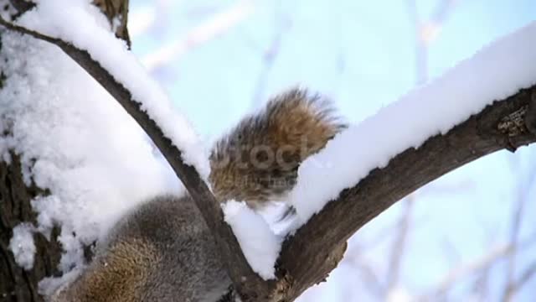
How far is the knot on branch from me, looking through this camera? Around 134 cm.
